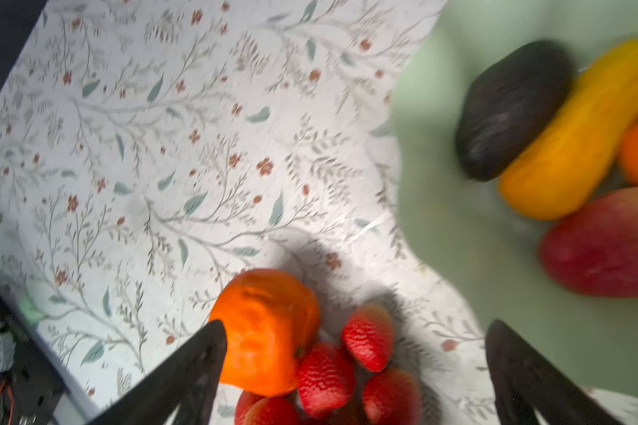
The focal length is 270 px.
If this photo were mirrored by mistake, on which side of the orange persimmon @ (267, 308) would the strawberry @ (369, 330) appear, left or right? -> Left
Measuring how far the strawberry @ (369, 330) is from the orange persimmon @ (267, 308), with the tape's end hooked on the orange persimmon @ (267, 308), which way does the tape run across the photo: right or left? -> Right
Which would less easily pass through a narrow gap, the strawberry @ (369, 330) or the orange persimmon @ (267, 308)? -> The orange persimmon
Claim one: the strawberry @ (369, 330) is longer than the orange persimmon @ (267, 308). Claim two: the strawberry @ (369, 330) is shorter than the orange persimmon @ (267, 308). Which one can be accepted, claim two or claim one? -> Claim two
